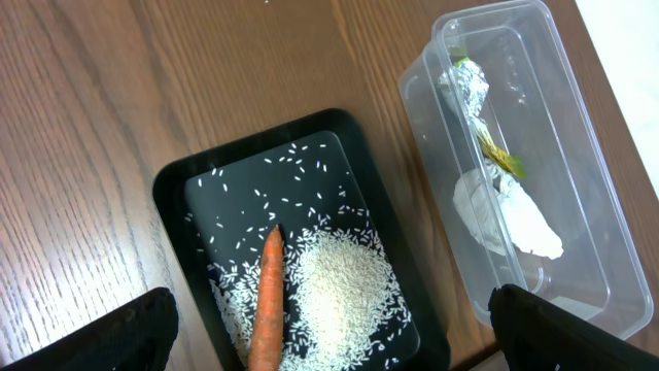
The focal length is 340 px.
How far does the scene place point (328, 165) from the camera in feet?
1.10

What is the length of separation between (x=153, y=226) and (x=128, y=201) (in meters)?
0.03

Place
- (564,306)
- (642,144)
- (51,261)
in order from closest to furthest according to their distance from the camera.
(51,261)
(564,306)
(642,144)

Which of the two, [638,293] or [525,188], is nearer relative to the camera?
[638,293]

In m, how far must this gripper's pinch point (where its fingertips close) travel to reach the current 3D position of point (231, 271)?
0.23

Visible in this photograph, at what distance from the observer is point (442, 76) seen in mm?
281

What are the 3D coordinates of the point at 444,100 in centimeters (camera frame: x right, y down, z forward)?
(9.9, -7.5, 29.2)

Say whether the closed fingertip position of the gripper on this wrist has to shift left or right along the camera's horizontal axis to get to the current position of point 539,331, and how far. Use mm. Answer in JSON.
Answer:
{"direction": "right", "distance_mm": 48}

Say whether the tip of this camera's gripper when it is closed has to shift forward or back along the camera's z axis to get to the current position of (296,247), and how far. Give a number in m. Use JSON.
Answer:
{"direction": "forward", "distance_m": 0.224}

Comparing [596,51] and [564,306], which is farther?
[596,51]

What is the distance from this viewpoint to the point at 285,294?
31.2 cm

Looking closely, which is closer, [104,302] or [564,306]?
[104,302]

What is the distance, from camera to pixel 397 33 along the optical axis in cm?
37.4

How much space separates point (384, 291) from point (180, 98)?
0.27m

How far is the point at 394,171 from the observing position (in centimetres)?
35.4

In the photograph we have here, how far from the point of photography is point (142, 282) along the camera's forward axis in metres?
0.28

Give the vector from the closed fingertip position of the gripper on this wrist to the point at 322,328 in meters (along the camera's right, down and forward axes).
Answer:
(-0.007, 0.101, 0.222)

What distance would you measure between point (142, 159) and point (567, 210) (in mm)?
419

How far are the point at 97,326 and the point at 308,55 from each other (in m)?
0.32

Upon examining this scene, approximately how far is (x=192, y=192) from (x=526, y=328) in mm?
283

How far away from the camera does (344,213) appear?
33.4 cm

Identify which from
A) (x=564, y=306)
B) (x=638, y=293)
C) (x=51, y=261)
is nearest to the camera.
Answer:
(x=51, y=261)

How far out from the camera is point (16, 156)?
27.1 centimetres

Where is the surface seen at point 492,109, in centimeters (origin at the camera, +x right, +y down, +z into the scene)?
(18.6, -8.8, 38.4)

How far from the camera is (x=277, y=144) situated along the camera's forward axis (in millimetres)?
321

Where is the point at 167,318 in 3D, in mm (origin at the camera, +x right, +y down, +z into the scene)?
(-45, 37, 91)

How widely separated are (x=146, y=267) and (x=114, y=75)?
17.2cm
